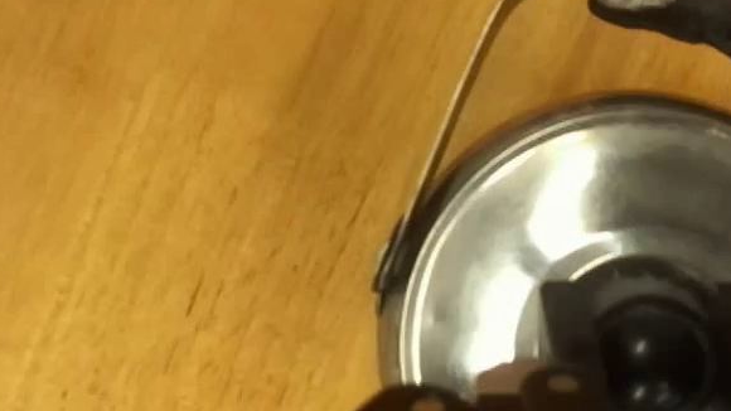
Work out how far point (676,356) is from point (339,105).
[A] 71 mm
[B] 18 mm
[C] 36 mm
[D] 142 mm
[D]
Measured from the camera, is point (257,238) farther than point (676,356)?
[A] Yes
[B] No
[A]
What is the depth value of point (129,270)?
[A] 279 mm
[B] 467 mm
[A]
Estimate how far point (257,238) lies from point (193,221) in the physical scene.
[A] 40 mm
[B] 19 mm
[B]
What's the distance from my viewpoint to point (269,327)?
[A] 86 mm
[B] 152 mm
[C] 482 mm
[D] 271 mm
[D]
How far into the scene is point (339,105), counting from the camera?
[A] 509 mm
[B] 269 mm
[B]
Camera-to-point (373,56) range?
[A] 268 mm
[B] 126 mm
[A]
Estimate how far from the lens point (193,221) is.
[A] 924 mm
[B] 276 mm
[C] 505 mm
[B]
